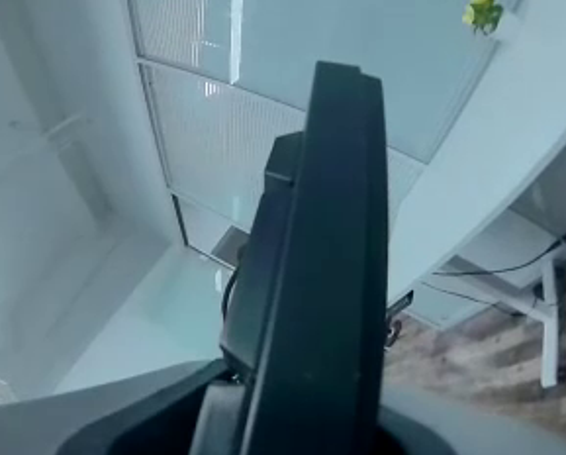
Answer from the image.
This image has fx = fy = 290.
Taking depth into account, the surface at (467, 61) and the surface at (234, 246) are 225 cm apart.
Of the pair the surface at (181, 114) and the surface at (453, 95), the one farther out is the surface at (181, 114).
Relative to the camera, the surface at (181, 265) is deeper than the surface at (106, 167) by 48 cm.
